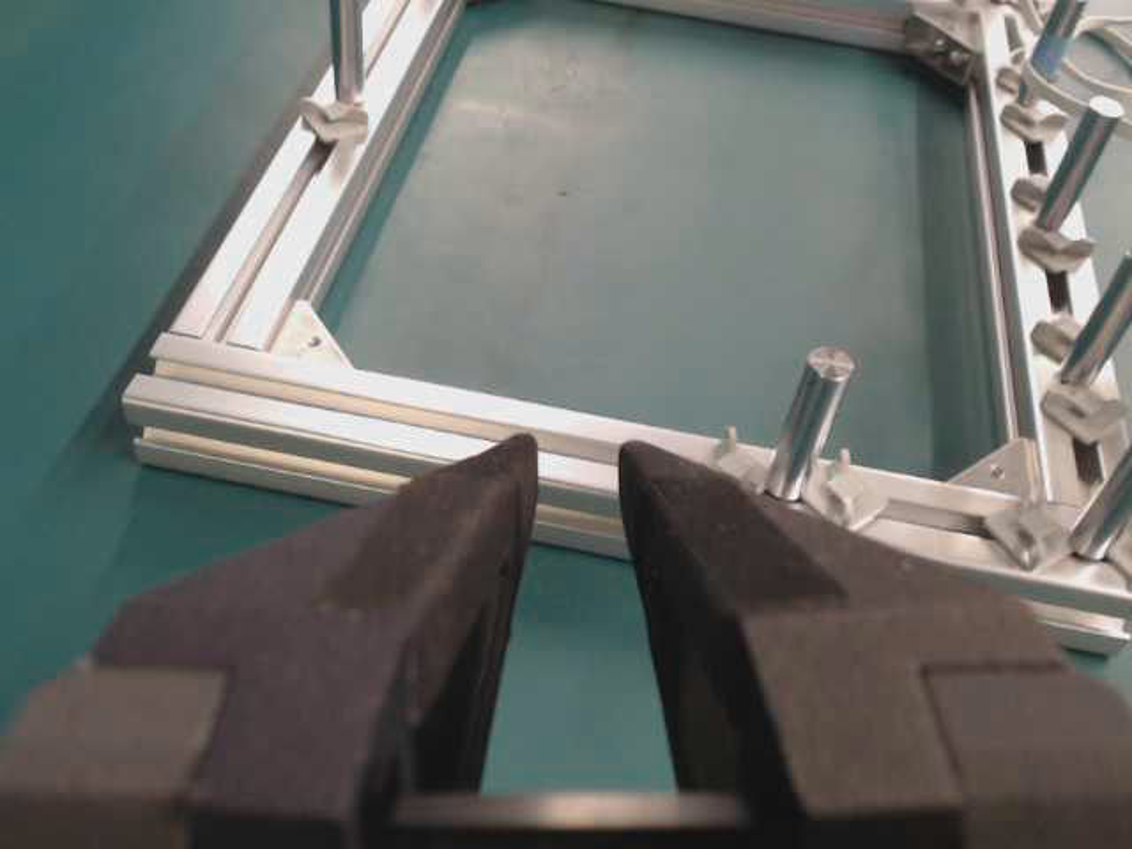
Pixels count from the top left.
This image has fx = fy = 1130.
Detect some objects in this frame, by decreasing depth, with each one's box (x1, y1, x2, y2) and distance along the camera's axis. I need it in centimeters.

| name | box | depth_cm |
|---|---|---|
| metal rod | [329, 0, 364, 104] | 42.4 |
| metal clip | [1019, 225, 1095, 274] | 40.6 |
| metal rod | [1035, 96, 1125, 230] | 38.1 |
| metal clip | [1031, 313, 1081, 363] | 37.6 |
| metal clip | [1042, 382, 1127, 444] | 35.5 |
| silver aluminum frame | [124, 0, 1132, 654] | 34.2 |
| metal rod | [1059, 253, 1132, 386] | 33.8 |
| metal clip | [713, 426, 766, 492] | 32.9 |
| metal clip | [803, 449, 888, 531] | 32.2 |
| metal clip | [985, 501, 1070, 571] | 31.6 |
| metal rod | [1070, 451, 1132, 561] | 30.8 |
| metal rod | [766, 347, 854, 501] | 29.8 |

